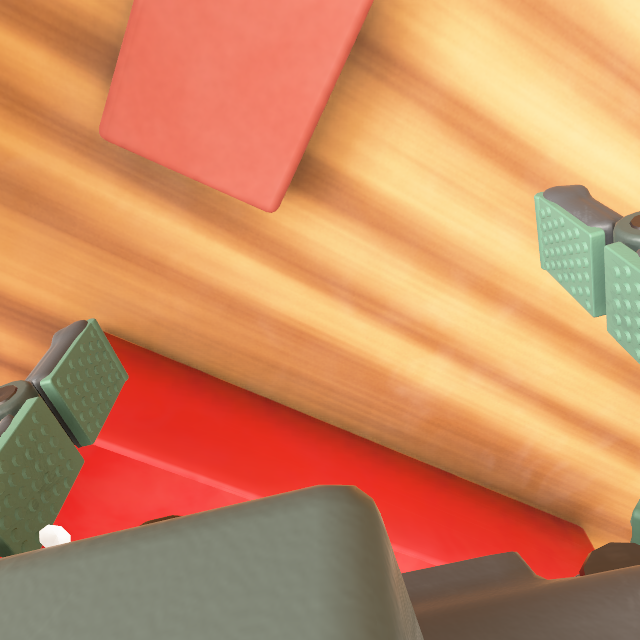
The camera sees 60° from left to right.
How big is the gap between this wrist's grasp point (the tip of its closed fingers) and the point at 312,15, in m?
0.13

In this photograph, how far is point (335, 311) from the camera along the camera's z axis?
343mm

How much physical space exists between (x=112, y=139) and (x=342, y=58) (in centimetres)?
11.0

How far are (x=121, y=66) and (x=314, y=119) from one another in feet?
0.28

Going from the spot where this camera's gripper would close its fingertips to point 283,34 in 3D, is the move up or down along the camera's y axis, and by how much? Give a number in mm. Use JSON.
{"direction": "up", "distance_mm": 112}

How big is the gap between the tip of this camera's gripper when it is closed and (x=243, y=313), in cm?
17.6

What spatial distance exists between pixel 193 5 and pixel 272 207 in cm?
9.0

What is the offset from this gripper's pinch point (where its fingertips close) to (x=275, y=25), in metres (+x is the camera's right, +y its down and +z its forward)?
(-0.017, -0.114, 0.057)

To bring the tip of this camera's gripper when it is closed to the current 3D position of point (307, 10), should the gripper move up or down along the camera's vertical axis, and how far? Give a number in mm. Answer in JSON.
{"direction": "up", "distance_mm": 119}

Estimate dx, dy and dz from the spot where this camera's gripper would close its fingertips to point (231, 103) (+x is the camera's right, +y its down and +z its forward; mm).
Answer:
(-38, -88, 72)

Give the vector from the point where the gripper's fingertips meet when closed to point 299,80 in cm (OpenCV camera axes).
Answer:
(-0.7, -9.6, 6.8)

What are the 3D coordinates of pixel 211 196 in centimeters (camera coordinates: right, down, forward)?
(-6.0, -6.9, 30.5)

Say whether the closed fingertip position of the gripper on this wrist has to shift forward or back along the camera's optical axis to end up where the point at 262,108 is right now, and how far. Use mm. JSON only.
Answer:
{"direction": "forward", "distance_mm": 73}

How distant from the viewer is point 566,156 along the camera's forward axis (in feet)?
0.98

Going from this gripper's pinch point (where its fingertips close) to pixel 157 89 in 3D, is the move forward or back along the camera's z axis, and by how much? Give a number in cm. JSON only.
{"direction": "forward", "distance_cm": 6.8}

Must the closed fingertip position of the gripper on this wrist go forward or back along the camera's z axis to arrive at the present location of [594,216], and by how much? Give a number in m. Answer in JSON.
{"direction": "back", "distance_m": 0.038}

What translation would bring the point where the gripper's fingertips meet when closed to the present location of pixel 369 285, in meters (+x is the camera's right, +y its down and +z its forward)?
(0.032, -0.012, 0.163)

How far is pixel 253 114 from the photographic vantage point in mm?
246

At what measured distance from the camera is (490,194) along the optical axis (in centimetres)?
30.9

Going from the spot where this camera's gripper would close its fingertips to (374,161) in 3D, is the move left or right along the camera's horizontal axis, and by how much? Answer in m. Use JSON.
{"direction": "right", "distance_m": 0.031}
